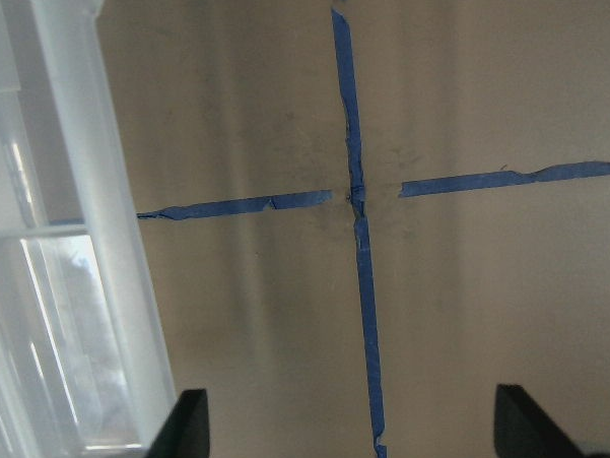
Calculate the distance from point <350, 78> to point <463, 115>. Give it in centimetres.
Approx. 7.5 cm
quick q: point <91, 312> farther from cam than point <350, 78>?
Yes
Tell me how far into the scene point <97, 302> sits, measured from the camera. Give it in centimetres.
Approx. 34.0 cm
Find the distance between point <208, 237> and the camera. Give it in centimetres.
Approx. 32.6 cm
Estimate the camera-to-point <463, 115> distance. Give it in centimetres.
Approx. 29.4 cm
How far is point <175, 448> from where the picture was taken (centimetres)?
Approx. 11.3 cm
